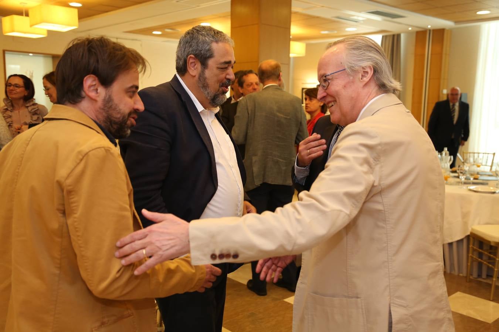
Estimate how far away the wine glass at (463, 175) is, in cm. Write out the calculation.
Opposite edges: (465, 164), (461, 184)
Real size ≈ 22.1 cm
Size in pixels = √((465 - 461)² + (184 - 164)²) = 20 px
Focal length ≈ 440 px
Distance from the camera = focal length × real size / size in pixels = 440 × 22.1 / 20 = 486.2 cm
